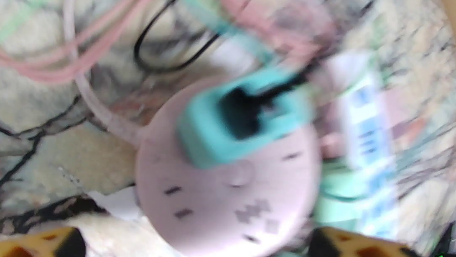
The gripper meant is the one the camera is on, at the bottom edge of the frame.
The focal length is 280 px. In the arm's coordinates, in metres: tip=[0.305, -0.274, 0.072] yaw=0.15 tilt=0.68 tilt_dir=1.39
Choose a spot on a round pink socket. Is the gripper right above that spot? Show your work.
Round pink socket: at (206, 195)
Where the gripper would land: (164, 217)
Gap right in the image ≈ 0.021 m
Gap up in the image ≈ 0.010 m
Image right, in the arm's axes = (cos(yaw), sin(yaw)) = (cos(0.15), sin(0.15)) = (0.989, 0.149)
Image up, in the arm's axes = (-sin(yaw), cos(yaw)) = (-0.149, 0.989)
Move = gap right · image right + gap up · image up = 0.021 · (0.989, 0.149) + 0.010 · (-0.149, 0.989) = (0.019, 0.013) m
New position = tip + move = (0.305, -0.274) + (0.019, 0.013) = (0.324, -0.261) m
Distance to move = √(0.019² + 0.013²) = 0.023 m
Lined up (within 0.02 m)? 0.023 ≥ 0.02, so no
